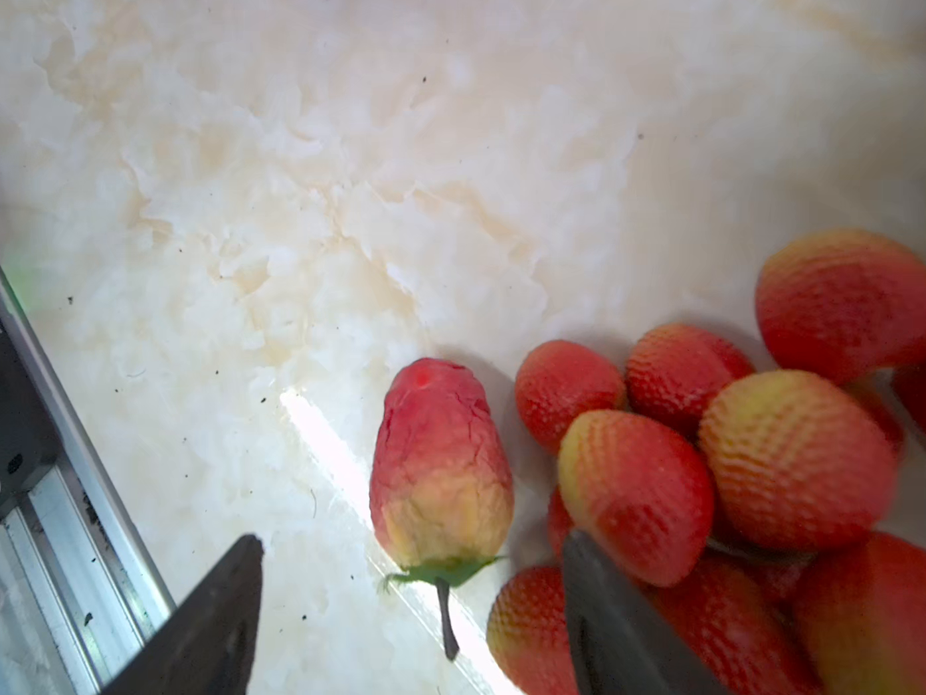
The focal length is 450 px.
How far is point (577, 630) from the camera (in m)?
0.085
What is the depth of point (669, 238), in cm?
17.4
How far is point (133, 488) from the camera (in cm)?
21.6
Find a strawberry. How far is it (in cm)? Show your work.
Location: (566, 378)
Endpoints: (521, 418), (604, 358)
Size in the image = √((604 − 521)² + (418 − 358)²) = 102 px
Physical size ≈ 3.3 cm
Depth = focal length × physical size ÷ size in the image = 450 × 3.3 ÷ 102 = 14.6 cm
